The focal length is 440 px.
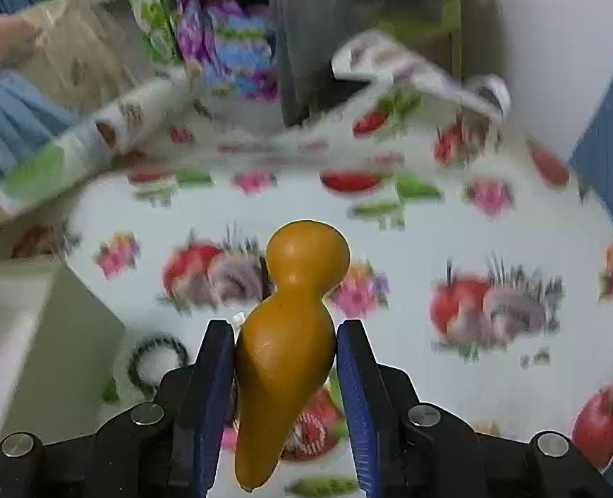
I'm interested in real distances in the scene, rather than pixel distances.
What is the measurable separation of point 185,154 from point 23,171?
31.0cm

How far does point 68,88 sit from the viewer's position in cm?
69.8

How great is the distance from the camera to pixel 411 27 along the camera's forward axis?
0.61 m

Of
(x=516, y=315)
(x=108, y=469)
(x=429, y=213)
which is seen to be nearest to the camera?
(x=108, y=469)

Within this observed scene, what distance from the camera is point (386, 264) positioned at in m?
0.38

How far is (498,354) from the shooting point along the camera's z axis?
316 mm

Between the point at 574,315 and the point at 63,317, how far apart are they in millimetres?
394

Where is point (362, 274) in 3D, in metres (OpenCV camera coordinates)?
(0.049, 0.022, 0.376)

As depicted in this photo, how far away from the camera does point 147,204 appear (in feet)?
1.49

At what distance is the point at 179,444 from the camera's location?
74 mm

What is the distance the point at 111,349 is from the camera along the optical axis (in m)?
0.34

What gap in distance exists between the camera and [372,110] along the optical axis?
66.6 centimetres

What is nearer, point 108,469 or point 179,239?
point 108,469

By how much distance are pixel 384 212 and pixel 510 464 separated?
1.135 feet

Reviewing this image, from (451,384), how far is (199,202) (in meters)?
0.30

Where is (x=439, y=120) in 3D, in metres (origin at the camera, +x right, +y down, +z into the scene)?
(0.178, -0.166, 0.538)

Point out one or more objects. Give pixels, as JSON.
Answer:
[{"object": "black beaded bracelet", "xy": [157, 357]}, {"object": "white box", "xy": [16, 365]}]

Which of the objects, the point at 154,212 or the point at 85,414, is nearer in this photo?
the point at 85,414
